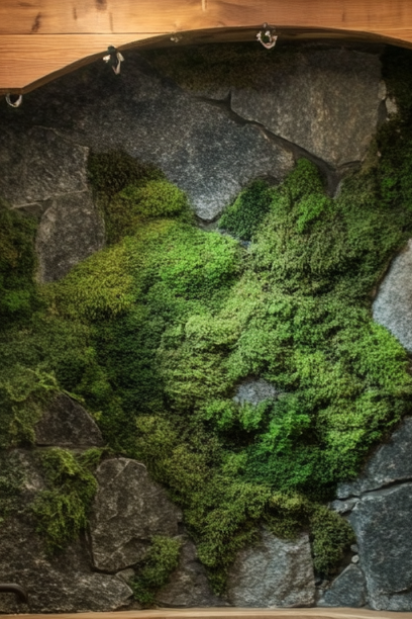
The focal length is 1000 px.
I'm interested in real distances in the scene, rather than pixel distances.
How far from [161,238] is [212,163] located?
0.91 feet

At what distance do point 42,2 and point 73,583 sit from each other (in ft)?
5.38

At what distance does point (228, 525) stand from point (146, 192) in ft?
3.40

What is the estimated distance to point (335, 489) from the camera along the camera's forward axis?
2992 millimetres

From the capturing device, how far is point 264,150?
3.10 m

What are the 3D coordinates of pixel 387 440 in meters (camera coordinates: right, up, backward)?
(0.54, -0.39, -2.99)

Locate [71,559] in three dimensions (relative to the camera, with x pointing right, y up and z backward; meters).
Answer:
(-0.41, -0.76, -2.98)

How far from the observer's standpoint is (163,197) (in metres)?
3.09

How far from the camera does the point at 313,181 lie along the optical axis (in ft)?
10.0

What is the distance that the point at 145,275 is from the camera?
3.06m

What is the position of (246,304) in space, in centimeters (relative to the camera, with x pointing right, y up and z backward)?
(12, 1, -304)

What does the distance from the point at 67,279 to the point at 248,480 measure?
32.4 inches

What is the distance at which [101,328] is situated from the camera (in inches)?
120

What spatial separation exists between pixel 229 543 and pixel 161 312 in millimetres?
731

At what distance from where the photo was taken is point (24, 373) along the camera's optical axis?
9.91 ft

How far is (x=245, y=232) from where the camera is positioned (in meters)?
3.07

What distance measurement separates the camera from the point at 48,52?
2.65m

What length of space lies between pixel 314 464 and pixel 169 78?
1251 millimetres
